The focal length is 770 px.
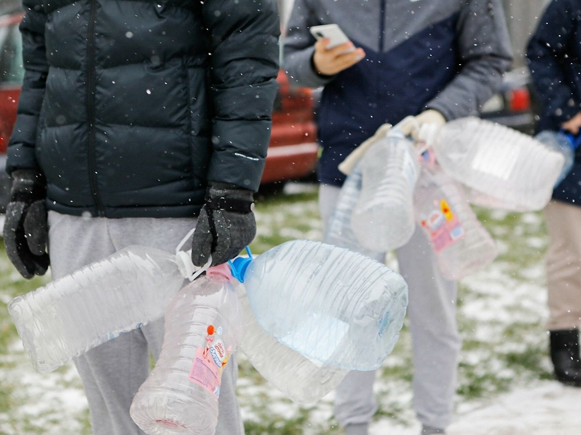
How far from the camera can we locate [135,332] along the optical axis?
2.15 meters

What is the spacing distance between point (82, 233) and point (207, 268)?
1.32ft

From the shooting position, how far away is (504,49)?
2820mm

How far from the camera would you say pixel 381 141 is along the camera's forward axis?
2589 mm

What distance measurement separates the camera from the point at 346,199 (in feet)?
8.83

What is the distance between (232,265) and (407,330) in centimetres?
267

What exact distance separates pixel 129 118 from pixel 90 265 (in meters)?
0.39

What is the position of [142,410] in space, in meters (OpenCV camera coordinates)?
(-0.34, 0.45, 1.77)

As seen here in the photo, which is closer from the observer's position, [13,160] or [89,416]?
[13,160]

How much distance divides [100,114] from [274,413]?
6.13 ft

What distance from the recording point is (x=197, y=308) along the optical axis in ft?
6.15

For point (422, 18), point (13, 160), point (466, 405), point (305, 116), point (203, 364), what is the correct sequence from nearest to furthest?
point (203, 364) → point (13, 160) → point (422, 18) → point (466, 405) → point (305, 116)

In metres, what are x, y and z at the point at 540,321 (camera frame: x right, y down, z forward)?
(1.47, 0.61, 4.54)

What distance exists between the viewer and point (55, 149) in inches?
81.3

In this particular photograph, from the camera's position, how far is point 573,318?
3660 mm

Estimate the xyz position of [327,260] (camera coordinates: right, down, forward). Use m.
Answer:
(0.09, 0.11, 1.91)

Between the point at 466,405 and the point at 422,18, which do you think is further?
the point at 466,405

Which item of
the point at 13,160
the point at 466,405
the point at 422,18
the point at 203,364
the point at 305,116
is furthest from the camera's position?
the point at 305,116

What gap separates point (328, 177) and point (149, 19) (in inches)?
44.1

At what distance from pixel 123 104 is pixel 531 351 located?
2.87 meters

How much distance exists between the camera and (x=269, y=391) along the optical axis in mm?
3632

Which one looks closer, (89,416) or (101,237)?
(101,237)

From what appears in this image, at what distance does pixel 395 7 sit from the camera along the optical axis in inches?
106
